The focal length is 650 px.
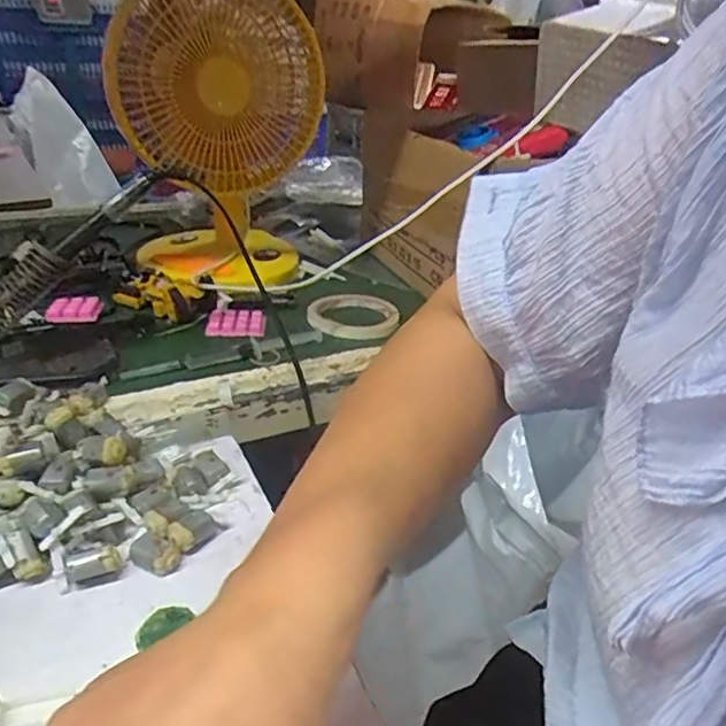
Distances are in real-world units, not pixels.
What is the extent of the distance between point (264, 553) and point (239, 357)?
395mm

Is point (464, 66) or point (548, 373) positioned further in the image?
point (464, 66)

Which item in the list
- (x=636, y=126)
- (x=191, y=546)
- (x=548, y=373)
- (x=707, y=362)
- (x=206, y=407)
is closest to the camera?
(x=707, y=362)

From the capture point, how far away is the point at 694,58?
0.258 m

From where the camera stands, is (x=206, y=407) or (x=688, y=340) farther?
(x=206, y=407)

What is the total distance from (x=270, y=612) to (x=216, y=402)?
0.344m

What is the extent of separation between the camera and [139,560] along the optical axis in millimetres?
397

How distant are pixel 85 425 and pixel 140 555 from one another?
133 millimetres

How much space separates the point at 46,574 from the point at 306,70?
0.566 metres

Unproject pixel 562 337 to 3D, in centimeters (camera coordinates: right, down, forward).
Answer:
(9.5, -1.2, 30.6)

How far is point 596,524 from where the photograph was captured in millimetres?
273

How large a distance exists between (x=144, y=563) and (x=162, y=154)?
1.434 ft

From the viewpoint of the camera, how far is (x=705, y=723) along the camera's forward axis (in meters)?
0.212

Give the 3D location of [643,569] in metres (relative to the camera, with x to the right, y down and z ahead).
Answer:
(0.109, 0.080, 0.246)

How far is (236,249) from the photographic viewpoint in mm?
823

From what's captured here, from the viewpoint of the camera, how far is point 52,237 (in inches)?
35.39

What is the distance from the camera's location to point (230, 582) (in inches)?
9.35

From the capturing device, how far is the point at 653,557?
24.4 cm

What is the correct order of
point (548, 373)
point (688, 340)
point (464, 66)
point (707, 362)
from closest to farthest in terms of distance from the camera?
point (707, 362) < point (688, 340) < point (548, 373) < point (464, 66)

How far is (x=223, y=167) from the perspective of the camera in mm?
709

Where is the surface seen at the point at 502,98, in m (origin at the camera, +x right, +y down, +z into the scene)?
(0.337, -0.638, 1.577)

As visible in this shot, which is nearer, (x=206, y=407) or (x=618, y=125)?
(x=618, y=125)

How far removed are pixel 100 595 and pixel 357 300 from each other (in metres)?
0.449
